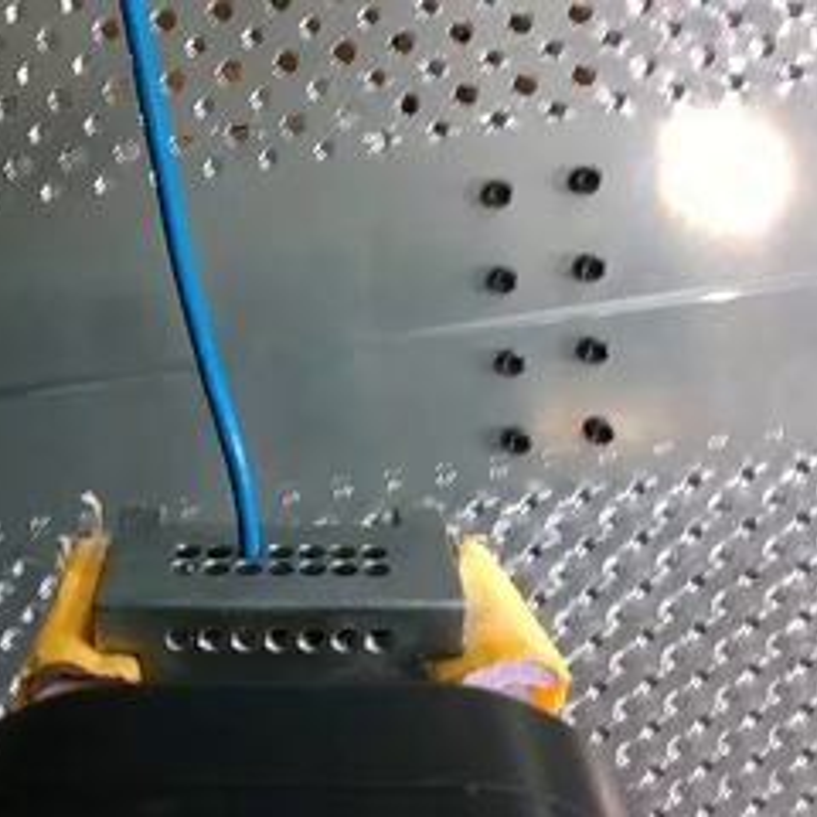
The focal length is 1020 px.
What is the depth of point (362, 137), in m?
0.362
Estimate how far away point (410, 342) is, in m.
0.379
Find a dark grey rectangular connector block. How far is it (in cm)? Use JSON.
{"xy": [335, 611], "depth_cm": 11.2}
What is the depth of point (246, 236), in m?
0.372
